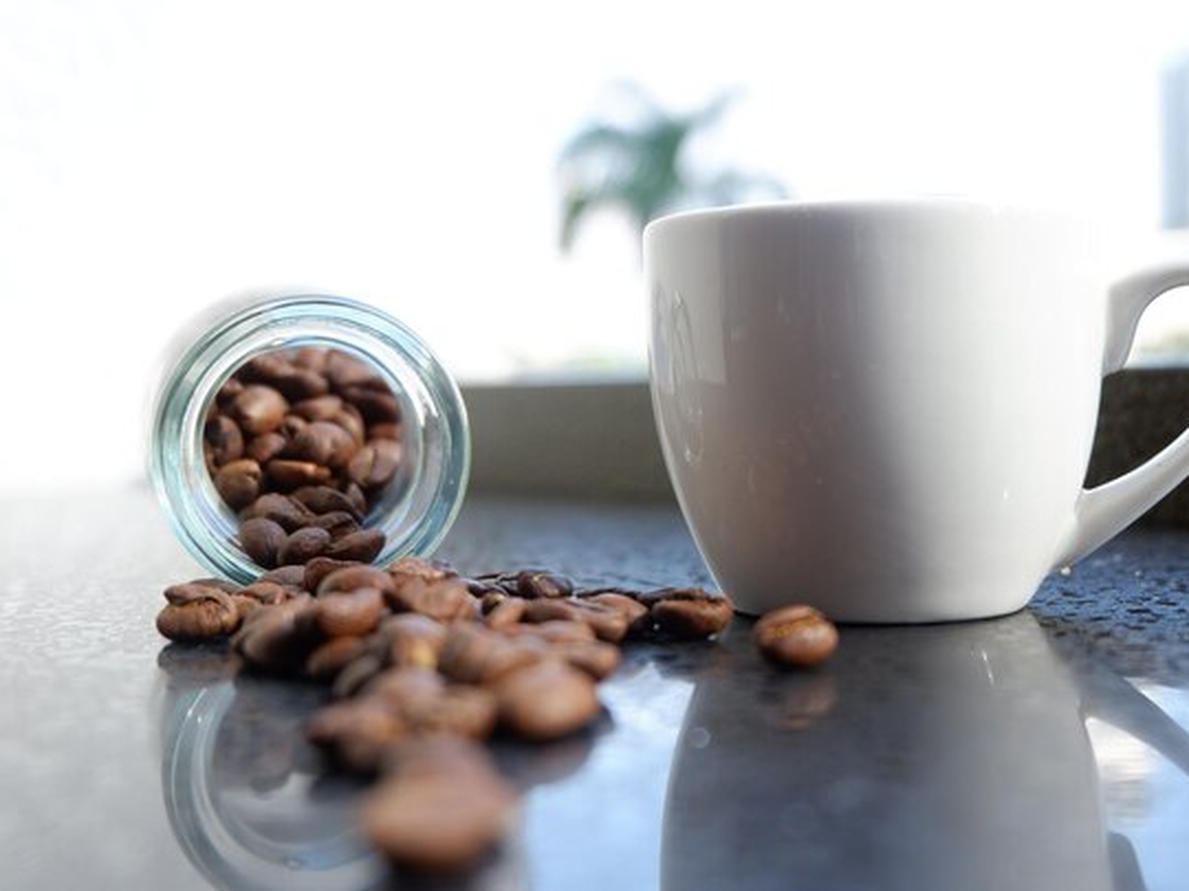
What width must the gripper clear to close on the glass jar at [309, 328]? Answer in cm. Round it.
5
Is it the coffee bean at [439, 808] or the white ceramic cup at [906, 397] that's closer to the camera?
coffee bean
